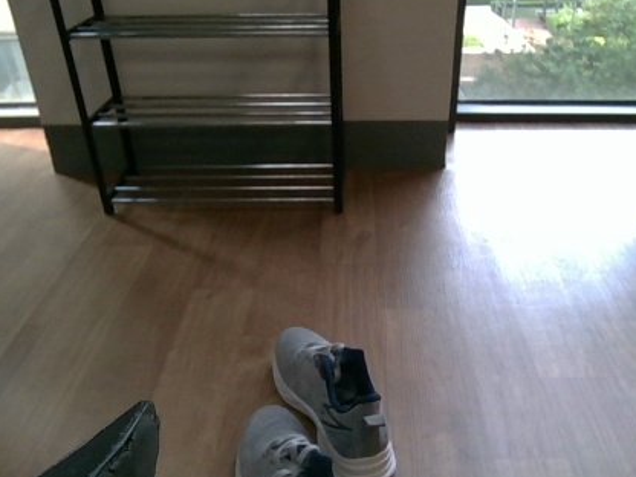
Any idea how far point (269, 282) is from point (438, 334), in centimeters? 29.1 centimeters
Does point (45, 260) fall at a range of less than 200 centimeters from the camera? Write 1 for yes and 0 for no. 1
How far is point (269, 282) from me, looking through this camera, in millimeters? 998 millimeters
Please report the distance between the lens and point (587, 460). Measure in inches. 26.1 inches
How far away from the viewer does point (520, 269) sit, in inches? 39.5 inches
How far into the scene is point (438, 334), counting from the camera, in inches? 34.1 inches
